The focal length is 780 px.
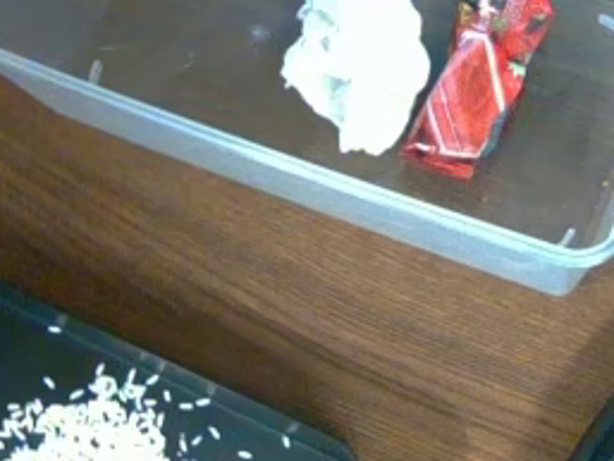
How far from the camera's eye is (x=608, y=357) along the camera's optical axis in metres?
0.342

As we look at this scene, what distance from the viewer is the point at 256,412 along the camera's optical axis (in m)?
0.363

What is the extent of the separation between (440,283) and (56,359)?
18.9 centimetres

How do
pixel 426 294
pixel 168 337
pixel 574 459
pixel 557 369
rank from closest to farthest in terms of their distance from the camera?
pixel 574 459 → pixel 557 369 → pixel 426 294 → pixel 168 337

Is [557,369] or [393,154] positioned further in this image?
[393,154]

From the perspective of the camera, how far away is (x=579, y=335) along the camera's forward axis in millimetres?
349

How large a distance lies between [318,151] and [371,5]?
0.078 metres

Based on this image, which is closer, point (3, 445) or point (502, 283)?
point (502, 283)

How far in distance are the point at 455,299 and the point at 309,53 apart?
5.49 inches

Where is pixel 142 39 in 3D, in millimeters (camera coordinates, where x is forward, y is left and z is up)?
(457, 86, 103)

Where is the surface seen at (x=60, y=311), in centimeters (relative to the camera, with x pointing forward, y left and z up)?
(40.0, 11.5, -4.0)

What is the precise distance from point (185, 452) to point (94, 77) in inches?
8.29

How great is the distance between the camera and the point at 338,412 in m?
0.364

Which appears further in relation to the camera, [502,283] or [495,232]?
[502,283]

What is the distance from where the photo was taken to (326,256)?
392 millimetres

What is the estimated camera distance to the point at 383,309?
0.376 m

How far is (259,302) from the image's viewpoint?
39.2cm

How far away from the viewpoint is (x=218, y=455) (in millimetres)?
367

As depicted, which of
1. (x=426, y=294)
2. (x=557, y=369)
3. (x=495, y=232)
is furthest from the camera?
(x=426, y=294)

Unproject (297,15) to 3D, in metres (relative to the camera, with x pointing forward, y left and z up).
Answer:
(0.440, 0.003, 0.116)

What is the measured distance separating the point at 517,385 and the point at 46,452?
222 millimetres

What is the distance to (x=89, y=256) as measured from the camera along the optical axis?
0.422 metres

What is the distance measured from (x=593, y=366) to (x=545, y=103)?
13.8 cm
